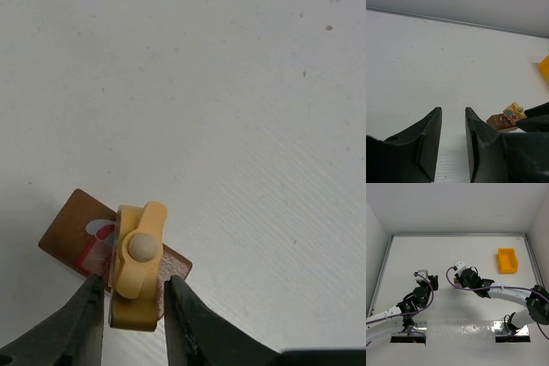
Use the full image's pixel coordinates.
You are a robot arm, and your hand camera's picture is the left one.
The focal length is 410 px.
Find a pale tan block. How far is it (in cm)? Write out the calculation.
Position in the image: (138, 253)
Endpoints: (131, 329), (141, 207)
Apparent size = sqrt((141 - 131)^2 + (329 - 207)^2) = 122 px
True size ≈ 4.2 cm
Distance from the camera = focal length * true size / apparent size = 410 * 4.2 / 122 = 14.1 cm
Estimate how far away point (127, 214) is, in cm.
14.5
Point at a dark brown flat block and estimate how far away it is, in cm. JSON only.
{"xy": [73, 233], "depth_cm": 16.7}
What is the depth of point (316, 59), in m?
0.311
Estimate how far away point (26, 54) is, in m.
0.281
